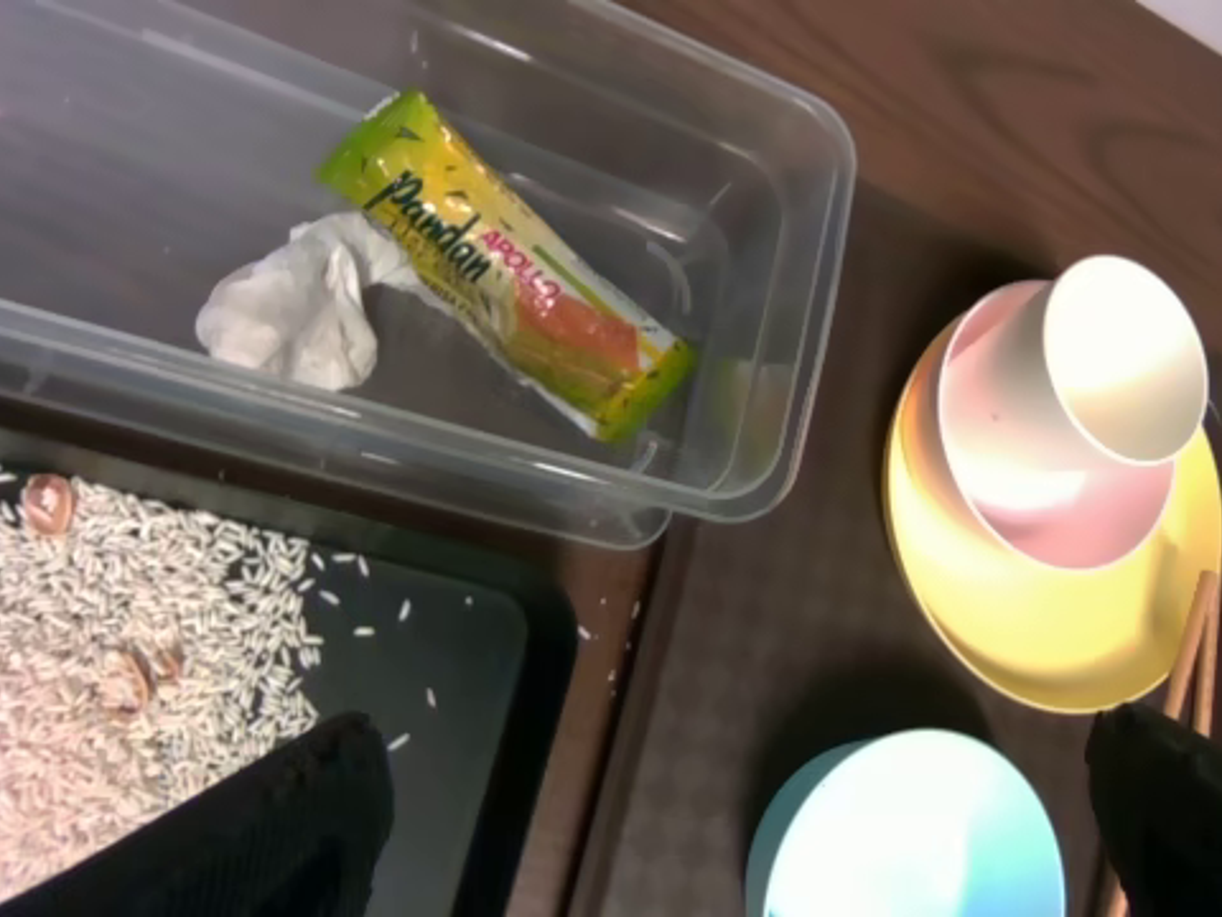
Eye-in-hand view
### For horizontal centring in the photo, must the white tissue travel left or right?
Right.

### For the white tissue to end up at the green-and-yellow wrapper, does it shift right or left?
Right.

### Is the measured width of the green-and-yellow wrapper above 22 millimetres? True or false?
True.

